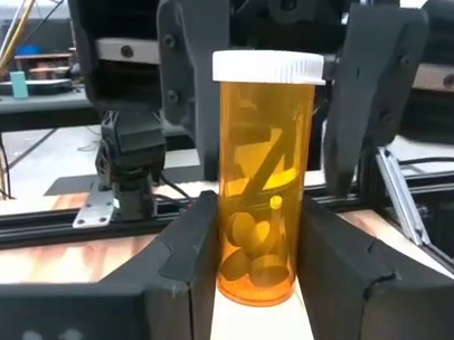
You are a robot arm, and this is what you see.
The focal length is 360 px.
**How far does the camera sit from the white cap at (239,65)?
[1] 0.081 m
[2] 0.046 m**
[1] 0.081 m

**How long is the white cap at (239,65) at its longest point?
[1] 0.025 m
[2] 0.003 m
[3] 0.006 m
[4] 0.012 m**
[1] 0.025 m

